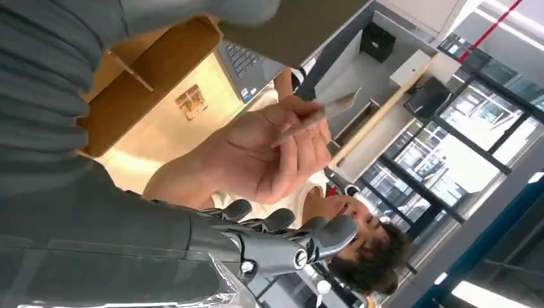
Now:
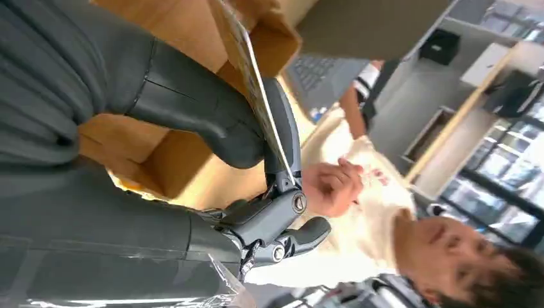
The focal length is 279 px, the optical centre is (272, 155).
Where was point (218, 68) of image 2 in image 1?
[148, 44]
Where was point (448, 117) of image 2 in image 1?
[375, 109]
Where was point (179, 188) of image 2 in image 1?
[106, 145]
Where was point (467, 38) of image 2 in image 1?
[400, 41]
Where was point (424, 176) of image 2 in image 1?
[348, 160]
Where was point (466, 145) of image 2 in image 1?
[386, 137]
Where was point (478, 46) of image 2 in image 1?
[408, 50]
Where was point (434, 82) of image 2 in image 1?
[369, 77]
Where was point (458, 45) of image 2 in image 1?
[392, 46]
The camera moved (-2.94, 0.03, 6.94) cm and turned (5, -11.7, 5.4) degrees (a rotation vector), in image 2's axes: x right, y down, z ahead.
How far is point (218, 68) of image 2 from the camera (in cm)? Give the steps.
Match in image 1: (148, 44)
Lens distortion: small
Corrected for the turn = (148, 44) rotated by (-5, 11.7, -5.4) degrees = (206, 86)
Shift in y = 86 - 68 = 18 px
Pixels from centre = 86 - 155 = -69 px
Depth = (focal length · move down - pixels from centre · move ahead) / shift = (279 · 0.03 - (-69) · 6.94) / 18 = (8.37 - (-478.86)) / 18 = 487.23 / 18 = 27.1 cm
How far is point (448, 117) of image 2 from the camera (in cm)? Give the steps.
Match in image 1: (375, 109)
Lens distortion: small
Corrected for the turn = (375, 109) rotated by (-5, 11.7, -5.4) degrees = (440, 117)
Shift in x = 440 - 448 = -8 px, too small to triangulate
Depth by eye ≈ 212.7 cm
